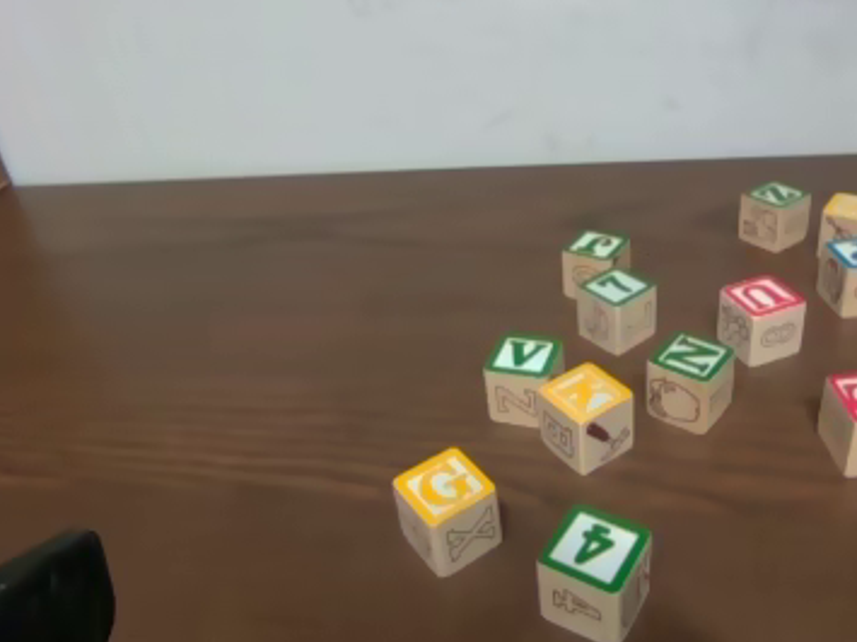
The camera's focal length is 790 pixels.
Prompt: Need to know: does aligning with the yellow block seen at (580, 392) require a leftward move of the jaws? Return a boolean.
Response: false

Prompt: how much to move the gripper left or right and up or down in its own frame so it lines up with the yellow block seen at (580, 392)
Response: right: 4.3 cm; down: 11.1 cm

